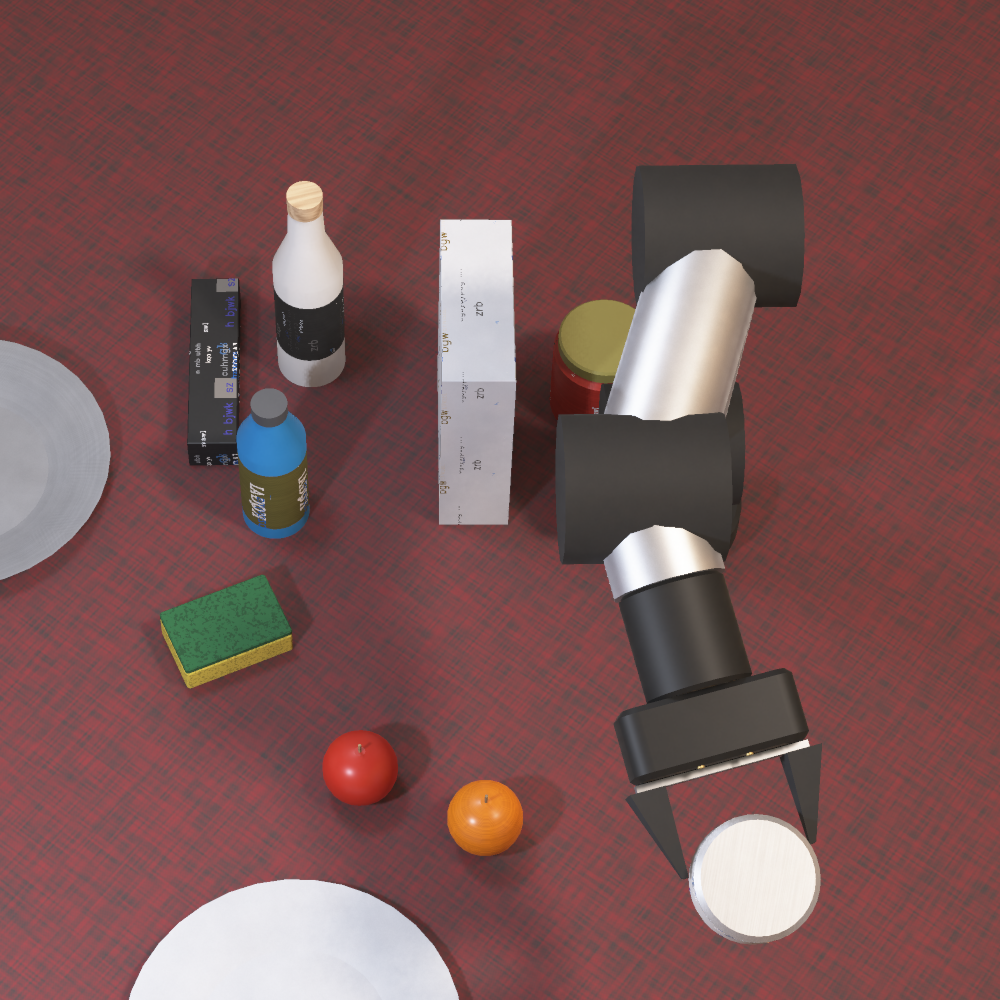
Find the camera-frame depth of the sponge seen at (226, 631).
7.7 feet.
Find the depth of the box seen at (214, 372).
8.2 feet.
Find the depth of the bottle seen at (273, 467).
7.7 feet.
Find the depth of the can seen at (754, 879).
6.2 feet.
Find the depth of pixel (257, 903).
7.4 feet.
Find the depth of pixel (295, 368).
8.3 feet.
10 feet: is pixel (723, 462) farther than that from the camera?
No.
